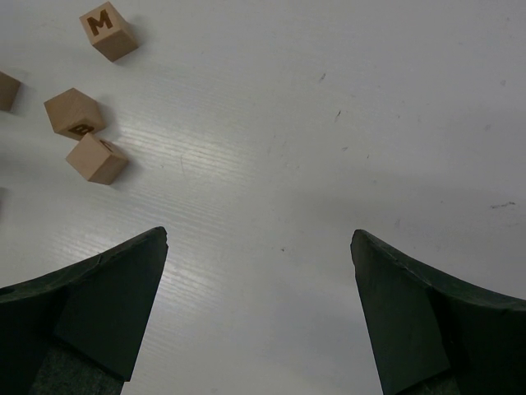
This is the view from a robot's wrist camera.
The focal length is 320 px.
1. how far ahead of the gripper tips is the wood block at <110, 34> along its axis
[A] 38 centimeters
[B] 19 centimeters
[C] 10 centimeters
B
2. how far r the fingers from the plain block at <95, 158>
[A] 28 centimeters
[B] 18 centimeters
B
3. State whether the wood block at <110, 34> appears left or right of the gripper.
[A] right
[B] left
B
